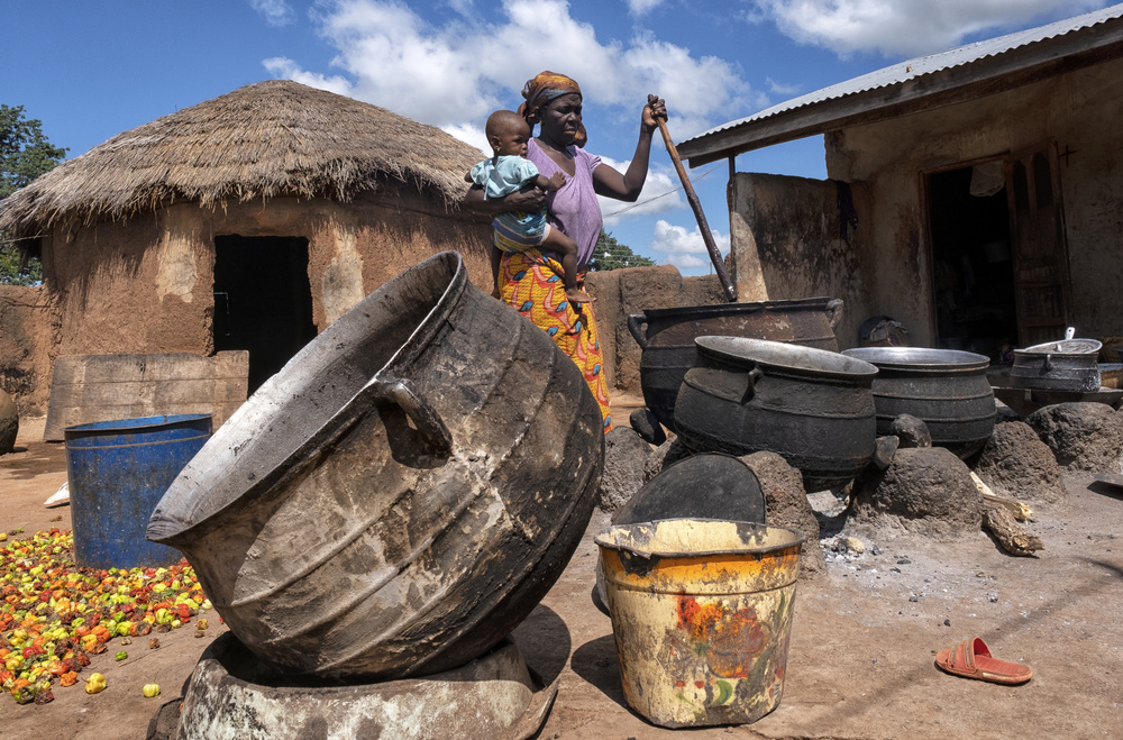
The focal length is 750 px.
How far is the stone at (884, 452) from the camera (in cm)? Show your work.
Opposite edges: (888, 435), (882, 470)
True span ≈ 16.9 cm
Apparent span = √((888 - 882)² + (470 - 435)²) = 36 px
Depth = focal length · true span / apparent span = 750 · 16.9 / 36 = 352.1 cm
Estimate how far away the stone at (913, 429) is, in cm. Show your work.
Opposite edges: (890, 430), (929, 430)
True span ≈ 19.1 cm
Apparent span = 929 - 890 = 39 px
Depth = focal length · true span / apparent span = 750 · 19.1 / 39 = 367.3 cm
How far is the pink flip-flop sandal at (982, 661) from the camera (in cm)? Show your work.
Opposite edges: (937, 653), (1032, 673)
True span ≈ 28.9 cm
Apparent span = √((1032 - 937)² + (673 - 653)²) = 97 px
Depth = focal length · true span / apparent span = 750 · 28.9 / 97 = 223.5 cm
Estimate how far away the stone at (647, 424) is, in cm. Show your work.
Opposite edges: (632, 410), (664, 442)
True span ≈ 27.1 cm
Apparent span = √((664 - 632)² + (442 - 410)²) = 45 px
Depth = focal length · true span / apparent span = 750 · 27.1 / 45 = 451.7 cm
